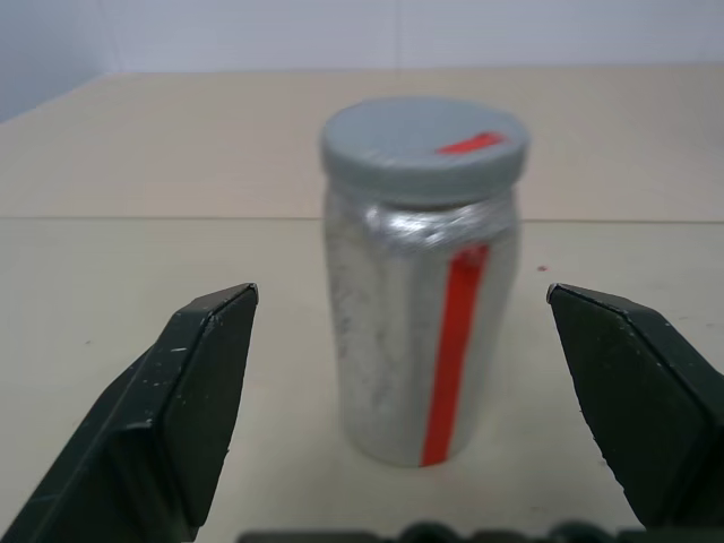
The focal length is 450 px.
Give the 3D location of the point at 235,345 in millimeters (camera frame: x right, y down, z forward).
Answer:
(-24, 14, 86)

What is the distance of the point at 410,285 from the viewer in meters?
0.11

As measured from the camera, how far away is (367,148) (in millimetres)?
104

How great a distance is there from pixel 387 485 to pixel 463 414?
35mm

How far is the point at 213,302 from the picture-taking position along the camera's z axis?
8.3 centimetres

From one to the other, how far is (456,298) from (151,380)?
0.242 ft

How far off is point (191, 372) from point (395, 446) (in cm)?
10.1

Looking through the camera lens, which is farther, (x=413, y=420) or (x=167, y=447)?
(x=413, y=420)

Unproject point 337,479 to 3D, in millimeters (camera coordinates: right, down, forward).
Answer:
(-8, 70, 150)

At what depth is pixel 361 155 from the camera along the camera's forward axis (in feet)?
0.34

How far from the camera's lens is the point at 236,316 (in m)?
0.09

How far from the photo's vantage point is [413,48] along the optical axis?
0.61 m

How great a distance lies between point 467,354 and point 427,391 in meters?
0.02

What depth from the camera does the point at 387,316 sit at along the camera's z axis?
121mm

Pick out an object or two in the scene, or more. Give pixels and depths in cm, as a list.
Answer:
- grey lid (424, 144): 10.4 cm
- jar (420, 329): 12.1 cm

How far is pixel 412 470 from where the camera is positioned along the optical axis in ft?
0.50

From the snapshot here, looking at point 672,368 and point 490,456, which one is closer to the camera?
point 672,368

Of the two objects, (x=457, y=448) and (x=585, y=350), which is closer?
(x=585, y=350)
